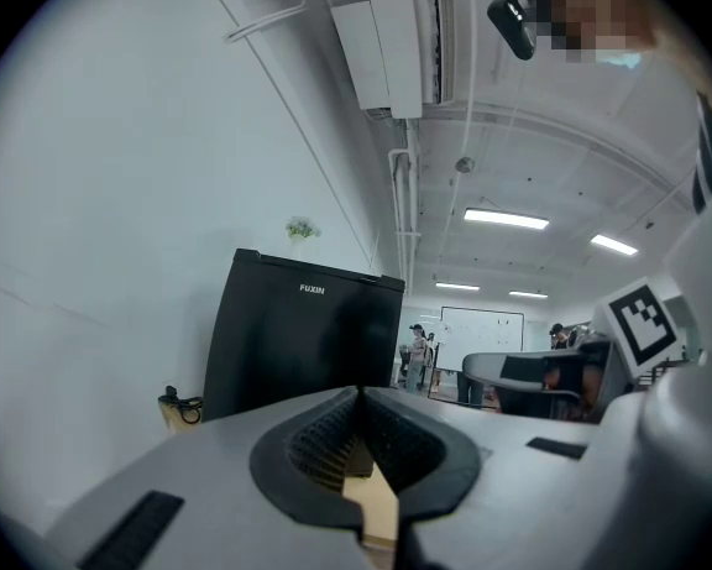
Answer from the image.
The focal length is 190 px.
Which is farther out, the point at 312,166 or the fridge at 300,338? Reply in plain English.
Answer: Farther: the point at 312,166
how about the point at 292,188, is it farther than 5 ft from the camera
Answer: Nope.
Which of the point at 226,374 and the point at 323,254 is at the front, depth-wise? Reply in plain English.
Answer: The point at 226,374, it seems.
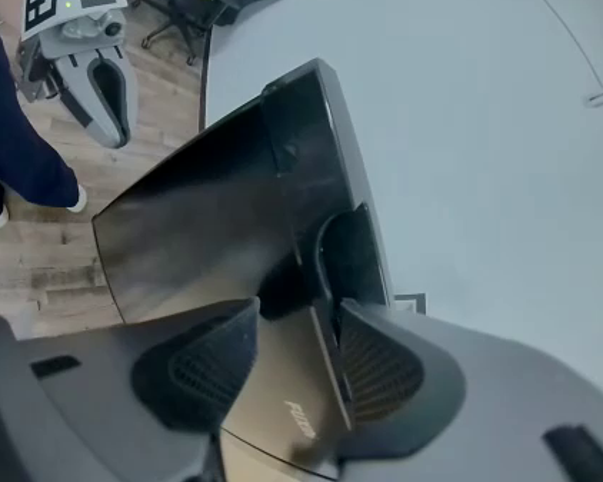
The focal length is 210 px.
Which is farther out, the point at 482,230 or the point at 189,70? Reply in plain English.
Answer: Farther: the point at 189,70
how about the point at 402,262, is it farther than 1.2 ft from the camera
Answer: Yep.
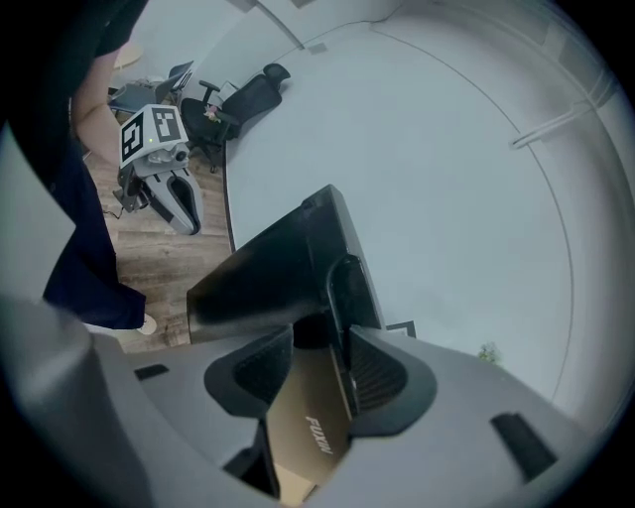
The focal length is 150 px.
Which is farther out, the point at 436,296 or the point at 202,138? Reply in plain English.
Answer: Farther: the point at 202,138
how about the point at 259,179, is it farther than 2.7 ft from the camera
Answer: Yep.
